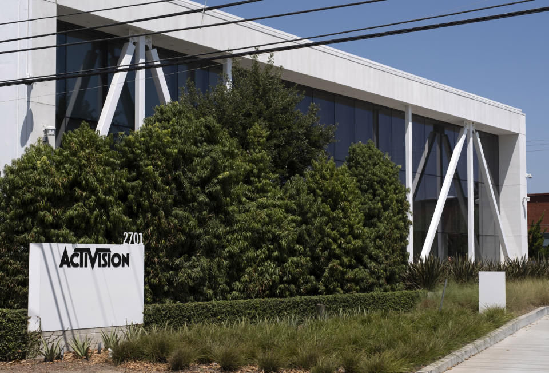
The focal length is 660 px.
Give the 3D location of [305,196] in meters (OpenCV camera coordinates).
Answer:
(0.95, 0.31, 20.23)

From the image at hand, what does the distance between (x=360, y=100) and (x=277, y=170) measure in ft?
41.2

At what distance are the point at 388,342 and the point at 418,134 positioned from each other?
25.5 m

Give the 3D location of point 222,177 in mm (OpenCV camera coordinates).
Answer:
(-1317, -225, 16844)

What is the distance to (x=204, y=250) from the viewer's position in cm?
1669

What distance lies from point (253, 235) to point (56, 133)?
25.2 ft

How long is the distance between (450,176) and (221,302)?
2319 cm

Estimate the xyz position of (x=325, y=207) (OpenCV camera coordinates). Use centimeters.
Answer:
(160, 65, 2069)

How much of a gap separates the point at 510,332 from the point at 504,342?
5.41 ft

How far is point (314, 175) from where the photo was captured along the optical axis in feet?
70.1

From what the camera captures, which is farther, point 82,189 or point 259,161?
point 259,161

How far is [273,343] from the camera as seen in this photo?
39.1 feet

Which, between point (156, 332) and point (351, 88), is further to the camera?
point (351, 88)

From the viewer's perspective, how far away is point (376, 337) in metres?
12.8

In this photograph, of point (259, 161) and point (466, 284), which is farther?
point (466, 284)

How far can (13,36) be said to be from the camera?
19.5 meters

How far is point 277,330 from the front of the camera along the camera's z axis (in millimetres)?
13156

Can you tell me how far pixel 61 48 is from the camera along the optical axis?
834 inches

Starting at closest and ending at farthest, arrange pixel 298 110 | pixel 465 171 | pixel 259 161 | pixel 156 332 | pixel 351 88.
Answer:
pixel 156 332 → pixel 259 161 → pixel 298 110 → pixel 351 88 → pixel 465 171

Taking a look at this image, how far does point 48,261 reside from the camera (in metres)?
12.7

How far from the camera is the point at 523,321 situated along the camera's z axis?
1870 centimetres

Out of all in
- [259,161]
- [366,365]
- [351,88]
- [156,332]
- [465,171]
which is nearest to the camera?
[366,365]

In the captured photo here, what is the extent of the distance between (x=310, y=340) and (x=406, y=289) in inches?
551
